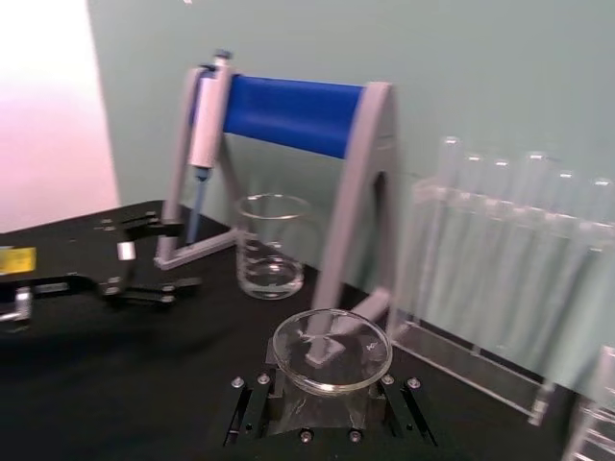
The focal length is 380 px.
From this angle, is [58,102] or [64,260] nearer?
[64,260]

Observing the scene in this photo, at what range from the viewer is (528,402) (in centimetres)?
35.0

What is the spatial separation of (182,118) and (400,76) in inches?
10.81

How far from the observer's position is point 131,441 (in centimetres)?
29.6

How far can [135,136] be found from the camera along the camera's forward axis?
0.843m

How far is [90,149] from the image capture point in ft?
3.002

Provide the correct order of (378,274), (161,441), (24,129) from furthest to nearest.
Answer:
(24,129) > (378,274) > (161,441)

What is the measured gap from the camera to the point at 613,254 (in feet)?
1.052

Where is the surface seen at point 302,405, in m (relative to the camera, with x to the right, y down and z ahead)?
(-0.001, 0.063, 0.136)

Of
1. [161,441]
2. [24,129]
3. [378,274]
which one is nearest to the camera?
[161,441]

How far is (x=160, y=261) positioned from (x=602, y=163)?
515 mm

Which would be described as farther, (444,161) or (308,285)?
(308,285)

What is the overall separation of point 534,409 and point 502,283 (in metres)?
0.119

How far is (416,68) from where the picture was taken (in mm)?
390

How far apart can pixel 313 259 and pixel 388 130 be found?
0.885 feet

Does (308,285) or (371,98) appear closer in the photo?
(371,98)

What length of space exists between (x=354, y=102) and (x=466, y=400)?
296 mm

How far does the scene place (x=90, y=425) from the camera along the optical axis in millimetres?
306

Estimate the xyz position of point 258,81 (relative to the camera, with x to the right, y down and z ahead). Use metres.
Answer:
(-0.051, -0.167, 0.422)

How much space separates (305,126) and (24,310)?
282 mm

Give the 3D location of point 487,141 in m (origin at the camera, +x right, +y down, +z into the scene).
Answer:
(0.176, -0.086, 0.364)

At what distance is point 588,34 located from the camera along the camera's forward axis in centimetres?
29.2

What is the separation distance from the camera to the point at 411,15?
378 mm
